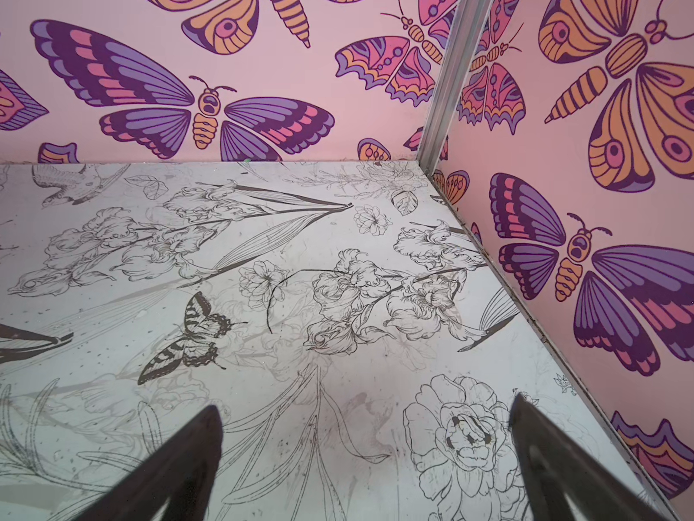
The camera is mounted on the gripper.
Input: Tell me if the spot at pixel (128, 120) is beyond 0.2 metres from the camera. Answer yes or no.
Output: Yes.
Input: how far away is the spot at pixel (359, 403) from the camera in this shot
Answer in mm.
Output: Approx. 262 millimetres.
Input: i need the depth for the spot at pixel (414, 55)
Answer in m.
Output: Approx. 0.477 metres.
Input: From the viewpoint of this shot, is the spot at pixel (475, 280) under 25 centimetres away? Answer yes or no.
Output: No.
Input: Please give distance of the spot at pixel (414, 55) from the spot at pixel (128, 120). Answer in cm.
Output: Approx. 45.4 centimetres.
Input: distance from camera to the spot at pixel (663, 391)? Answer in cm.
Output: Approx. 26.5 centimetres.
